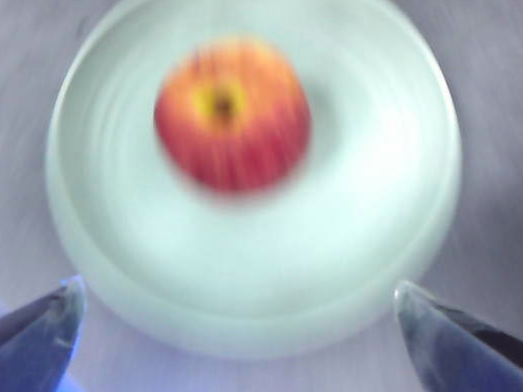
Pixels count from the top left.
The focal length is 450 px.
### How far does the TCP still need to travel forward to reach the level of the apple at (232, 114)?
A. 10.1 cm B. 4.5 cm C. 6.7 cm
C

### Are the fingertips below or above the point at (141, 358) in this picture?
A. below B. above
B

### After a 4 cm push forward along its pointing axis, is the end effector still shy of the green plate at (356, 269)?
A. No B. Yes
B

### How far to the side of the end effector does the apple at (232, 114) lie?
0.4 cm left.

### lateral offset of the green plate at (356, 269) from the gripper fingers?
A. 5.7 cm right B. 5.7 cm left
A

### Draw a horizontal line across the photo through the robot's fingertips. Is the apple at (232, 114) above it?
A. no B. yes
B

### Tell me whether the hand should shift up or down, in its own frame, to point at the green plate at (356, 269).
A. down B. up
A

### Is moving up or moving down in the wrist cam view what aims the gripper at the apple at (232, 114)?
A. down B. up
B

